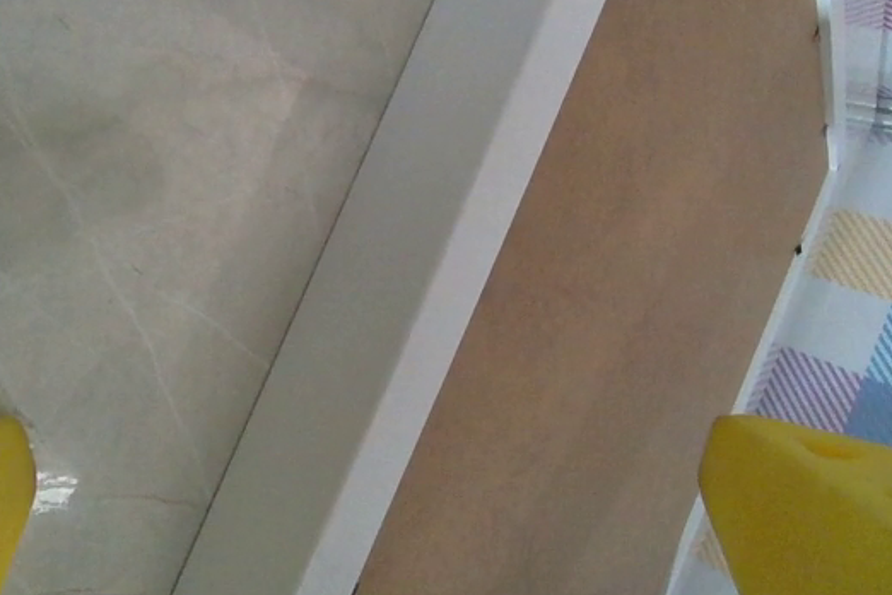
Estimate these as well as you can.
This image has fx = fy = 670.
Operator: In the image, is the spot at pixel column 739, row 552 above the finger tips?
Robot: No
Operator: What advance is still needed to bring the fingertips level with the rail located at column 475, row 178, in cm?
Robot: Around 4 centimetres
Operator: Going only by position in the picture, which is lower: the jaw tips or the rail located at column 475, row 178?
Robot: The jaw tips
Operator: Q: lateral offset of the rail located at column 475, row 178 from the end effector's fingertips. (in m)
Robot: Right 0.02 metres
